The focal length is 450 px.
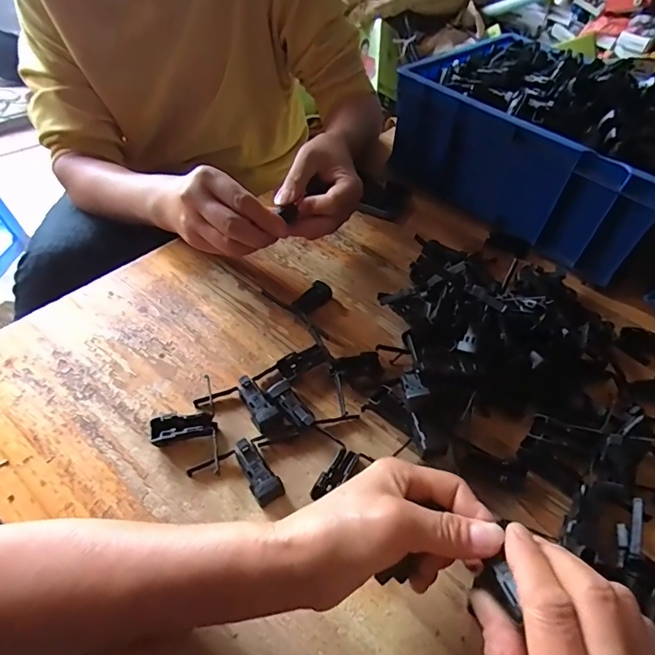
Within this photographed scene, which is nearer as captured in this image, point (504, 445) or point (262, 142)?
point (504, 445)

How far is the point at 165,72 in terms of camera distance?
58.0cm

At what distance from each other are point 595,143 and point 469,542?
1.410 ft

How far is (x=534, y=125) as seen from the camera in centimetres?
45.9

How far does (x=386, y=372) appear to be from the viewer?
38.5 centimetres

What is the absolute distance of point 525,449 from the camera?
0.347 meters

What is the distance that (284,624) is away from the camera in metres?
0.273

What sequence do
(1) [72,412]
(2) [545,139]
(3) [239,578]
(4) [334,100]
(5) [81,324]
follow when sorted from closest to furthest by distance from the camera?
1. (3) [239,578]
2. (1) [72,412]
3. (5) [81,324]
4. (2) [545,139]
5. (4) [334,100]

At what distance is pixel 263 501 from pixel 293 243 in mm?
293

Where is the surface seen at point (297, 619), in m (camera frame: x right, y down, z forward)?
(-0.019, 0.180, 0.276)

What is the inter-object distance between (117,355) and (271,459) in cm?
16.7

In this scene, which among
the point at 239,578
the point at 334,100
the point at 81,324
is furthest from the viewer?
the point at 334,100

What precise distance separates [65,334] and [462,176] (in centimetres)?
46.9

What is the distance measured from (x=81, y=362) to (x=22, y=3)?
19.09 inches

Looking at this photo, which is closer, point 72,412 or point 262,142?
point 72,412

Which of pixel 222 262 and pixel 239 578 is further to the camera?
pixel 222 262

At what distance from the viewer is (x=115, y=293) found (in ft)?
1.433

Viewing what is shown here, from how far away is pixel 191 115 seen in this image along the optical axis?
2.066 feet

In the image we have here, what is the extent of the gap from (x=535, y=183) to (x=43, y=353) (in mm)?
511

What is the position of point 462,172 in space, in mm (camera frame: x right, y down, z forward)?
(166, -190, 547)

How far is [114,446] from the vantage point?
334mm

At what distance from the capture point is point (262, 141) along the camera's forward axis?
0.682 meters

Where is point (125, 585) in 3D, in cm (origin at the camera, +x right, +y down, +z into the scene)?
(-10.2, 13.1, 22.6)
